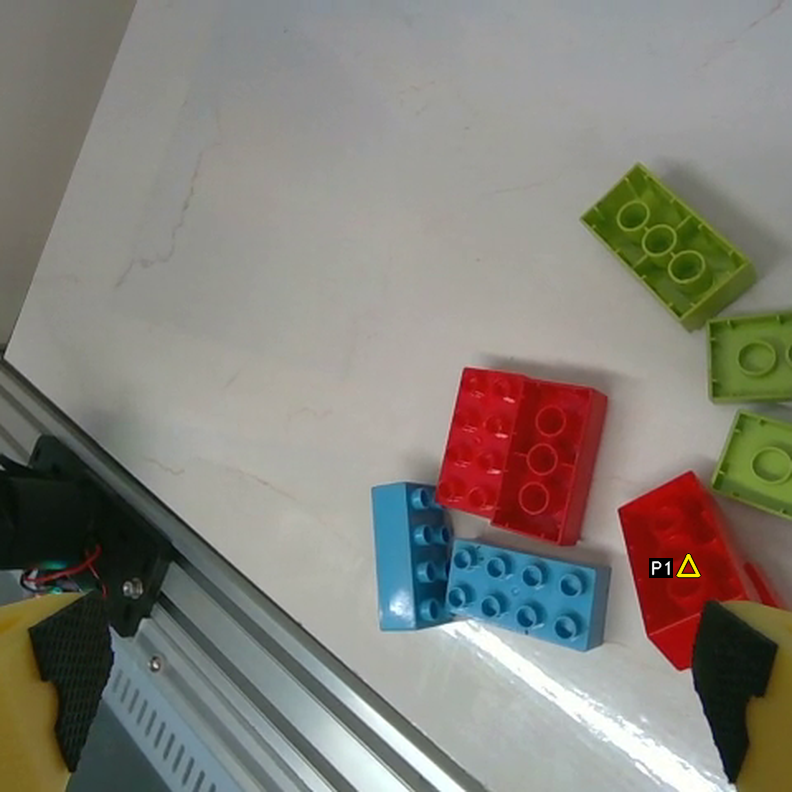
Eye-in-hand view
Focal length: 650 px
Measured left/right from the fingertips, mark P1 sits 9.4 cm to the right.
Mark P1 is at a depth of 20.9 cm.
